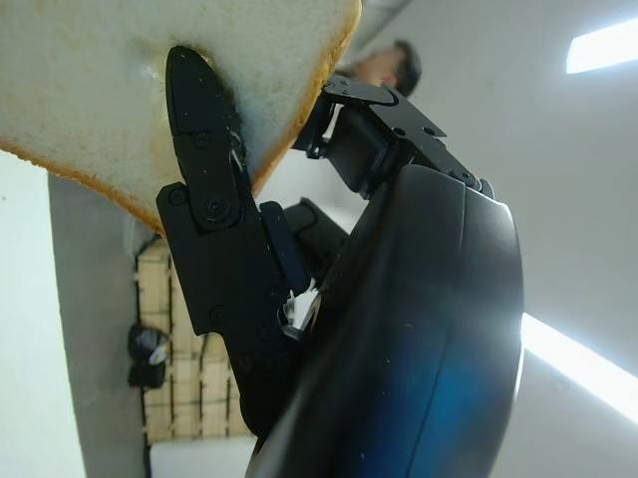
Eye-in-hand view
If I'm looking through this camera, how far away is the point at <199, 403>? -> ~3.20 m
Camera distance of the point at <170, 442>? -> ~3.15 m
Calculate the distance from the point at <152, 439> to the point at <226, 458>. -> ~0.81 m
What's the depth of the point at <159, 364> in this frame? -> ~2.99 m
